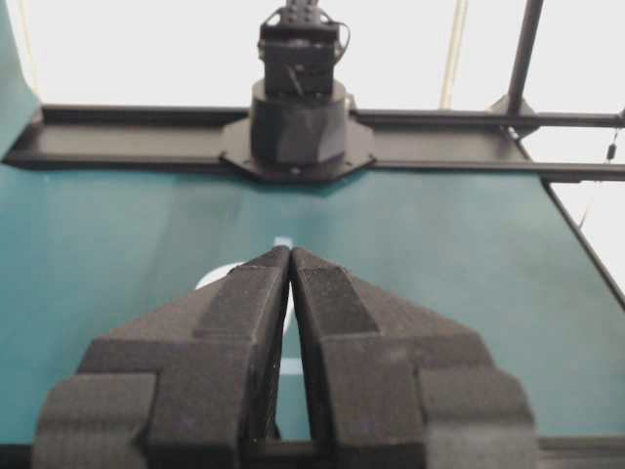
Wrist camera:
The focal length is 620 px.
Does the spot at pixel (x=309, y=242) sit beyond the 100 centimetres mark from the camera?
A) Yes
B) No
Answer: B) No
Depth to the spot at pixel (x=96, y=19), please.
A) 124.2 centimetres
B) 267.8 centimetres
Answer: A) 124.2 centimetres
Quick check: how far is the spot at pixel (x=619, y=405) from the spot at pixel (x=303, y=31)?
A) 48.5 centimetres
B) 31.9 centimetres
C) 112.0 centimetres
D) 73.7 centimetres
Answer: A) 48.5 centimetres
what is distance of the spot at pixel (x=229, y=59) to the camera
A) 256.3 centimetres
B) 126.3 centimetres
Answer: B) 126.3 centimetres
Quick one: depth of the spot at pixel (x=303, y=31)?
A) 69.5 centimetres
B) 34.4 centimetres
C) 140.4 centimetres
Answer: A) 69.5 centimetres
